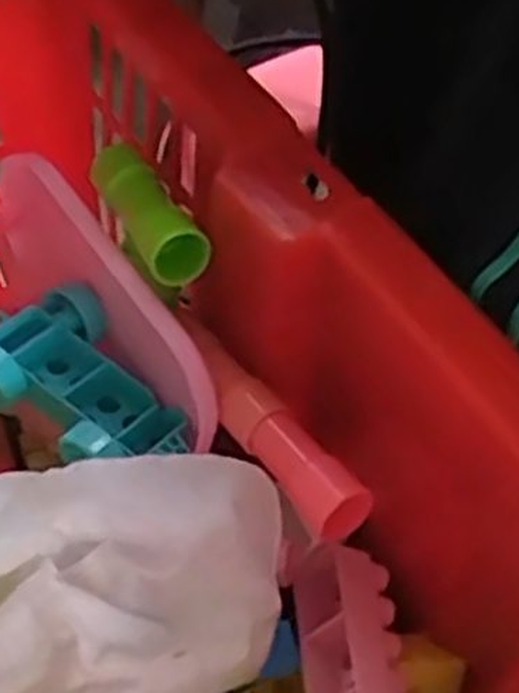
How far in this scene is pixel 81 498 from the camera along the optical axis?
26.0cm

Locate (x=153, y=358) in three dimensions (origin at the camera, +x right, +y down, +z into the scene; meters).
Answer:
(-0.036, 0.005, 0.331)

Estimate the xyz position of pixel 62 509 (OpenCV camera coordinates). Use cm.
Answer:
(-5.2, 4.3, 25.7)

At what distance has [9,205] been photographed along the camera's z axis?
0.36 meters

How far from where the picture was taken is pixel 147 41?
30.9 cm

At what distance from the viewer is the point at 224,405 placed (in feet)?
0.99

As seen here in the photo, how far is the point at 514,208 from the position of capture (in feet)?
0.80

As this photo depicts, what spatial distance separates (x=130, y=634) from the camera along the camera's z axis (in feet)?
0.86

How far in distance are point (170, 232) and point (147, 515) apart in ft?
0.28

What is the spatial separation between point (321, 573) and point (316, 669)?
0.106 feet

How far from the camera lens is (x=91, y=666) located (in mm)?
251

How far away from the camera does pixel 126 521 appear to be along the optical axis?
0.26 metres

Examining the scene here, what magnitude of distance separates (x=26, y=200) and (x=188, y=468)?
0.454 ft

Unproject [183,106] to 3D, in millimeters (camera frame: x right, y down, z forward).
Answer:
(-23, -71, 301)

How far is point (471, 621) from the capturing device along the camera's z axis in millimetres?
288
